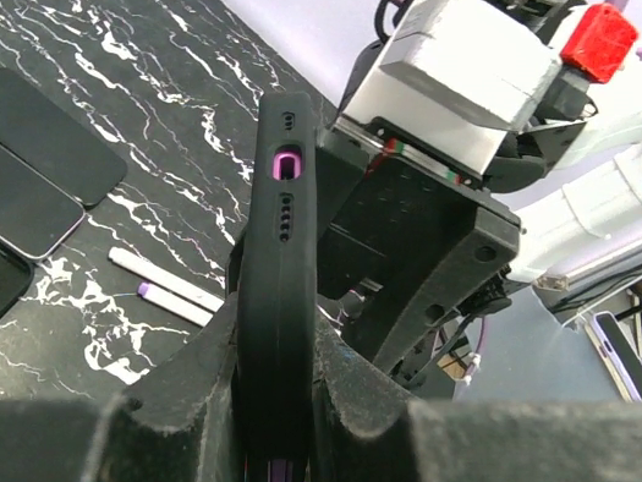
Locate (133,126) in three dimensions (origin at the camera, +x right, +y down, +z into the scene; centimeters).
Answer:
(-19.3, -11.8, 53.1)

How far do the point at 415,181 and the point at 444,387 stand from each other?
1.573ft

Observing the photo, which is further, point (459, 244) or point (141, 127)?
point (141, 127)

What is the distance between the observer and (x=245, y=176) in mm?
598

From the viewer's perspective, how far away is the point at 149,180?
0.509 meters

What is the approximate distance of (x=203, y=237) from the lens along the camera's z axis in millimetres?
517

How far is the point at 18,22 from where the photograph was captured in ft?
1.661

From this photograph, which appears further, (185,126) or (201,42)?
(201,42)

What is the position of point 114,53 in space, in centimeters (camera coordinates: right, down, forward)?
(-22.9, -20.8, 56.6)

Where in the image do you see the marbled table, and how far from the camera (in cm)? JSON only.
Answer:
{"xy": [140, 49], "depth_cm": 59.5}

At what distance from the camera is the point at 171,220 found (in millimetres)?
502

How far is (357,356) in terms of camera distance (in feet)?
0.312

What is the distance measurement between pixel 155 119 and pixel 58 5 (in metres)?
0.166

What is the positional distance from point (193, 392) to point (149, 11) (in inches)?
26.39

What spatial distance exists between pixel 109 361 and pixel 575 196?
0.424 meters

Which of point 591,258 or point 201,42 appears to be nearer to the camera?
point 201,42

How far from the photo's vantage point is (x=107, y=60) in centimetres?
55.5

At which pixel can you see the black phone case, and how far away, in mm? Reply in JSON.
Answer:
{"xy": [278, 258], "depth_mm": 88}

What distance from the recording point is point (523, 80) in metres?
0.161
